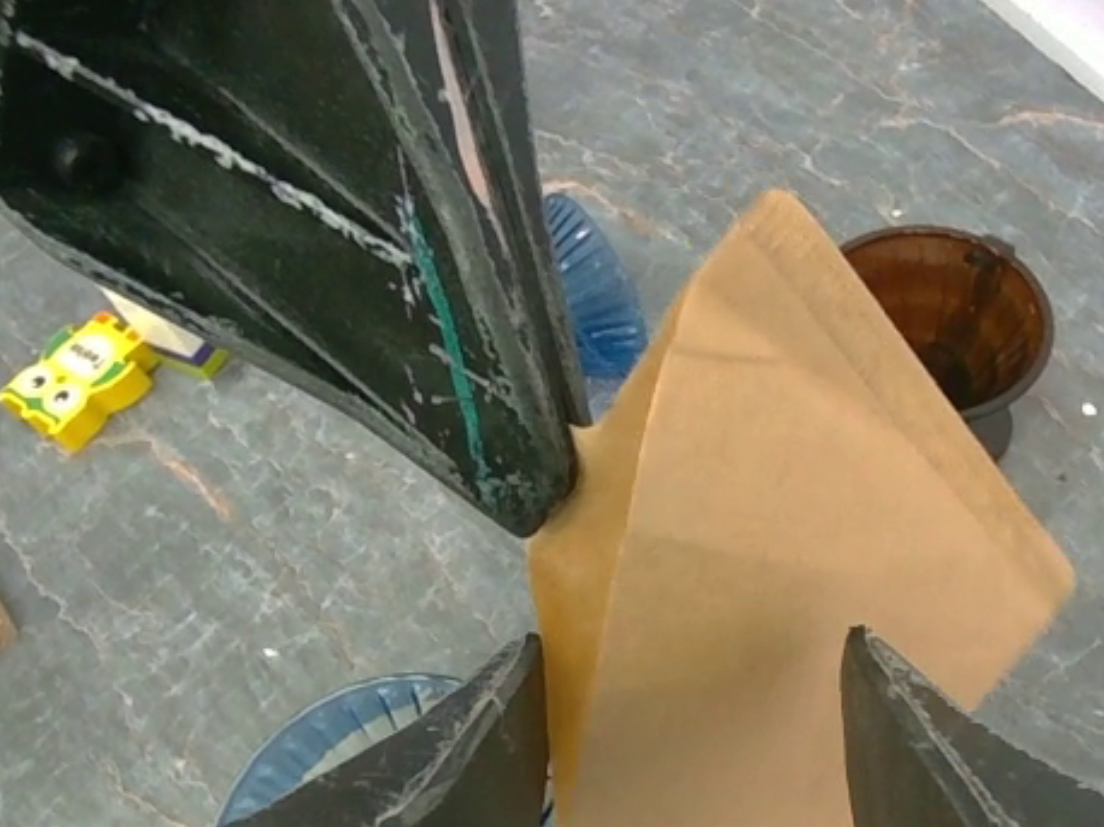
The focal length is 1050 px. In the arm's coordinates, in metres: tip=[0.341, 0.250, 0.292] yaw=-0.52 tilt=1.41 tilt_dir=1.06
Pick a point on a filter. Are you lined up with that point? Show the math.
Filter: pixel (787, 562)
Spot straight below the gripper: (695, 658)
Gap right in the picture: about 0.014 m
Gap up in the picture: about 0.012 m
Picture right, in the arm's axes = (cos(yaw), sin(yaw)) = (cos(-0.52), sin(-0.52)) = (0.868, -0.497)
Picture up, in the arm's axes = (-sin(yaw), cos(yaw)) = (0.497, 0.868)
Move = gap right * picture right + gap up * picture up = 0.014 * (0.868, -0.497) + 0.012 * (0.497, 0.868) = (0.018, 0.003) m
Target = tip + move = (0.341, 0.250) + (0.018, 0.003) = (0.359, 0.253) m
Length of the move = sqrt(0.018^2 + 0.003^2) = 0.018 m
Lined up (within 0.02 m)? 0.018 < 0.02, so yes
